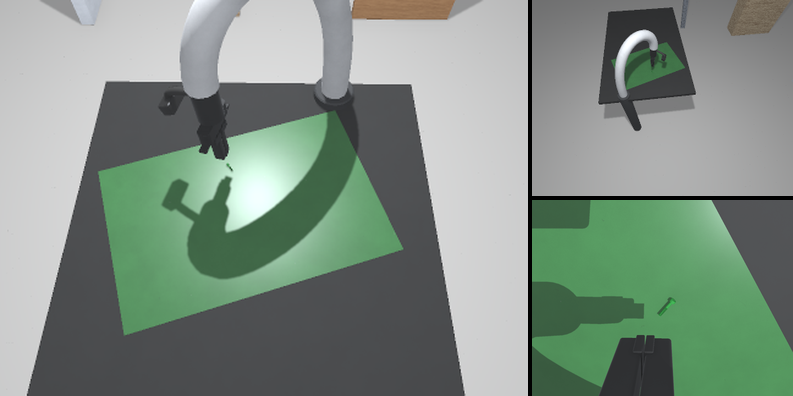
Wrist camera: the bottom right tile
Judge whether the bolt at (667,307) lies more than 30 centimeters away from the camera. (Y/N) N
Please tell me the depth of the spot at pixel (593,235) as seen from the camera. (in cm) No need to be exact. Roughly 16 centimeters
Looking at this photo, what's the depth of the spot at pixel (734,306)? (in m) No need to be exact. Roughly 0.19 meters
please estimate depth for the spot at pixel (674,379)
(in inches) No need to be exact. Roughly 9 inches
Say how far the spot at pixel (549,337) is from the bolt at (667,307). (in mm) Roughly 123 millimeters
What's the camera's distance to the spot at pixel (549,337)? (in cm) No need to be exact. Roughly 21 centimeters
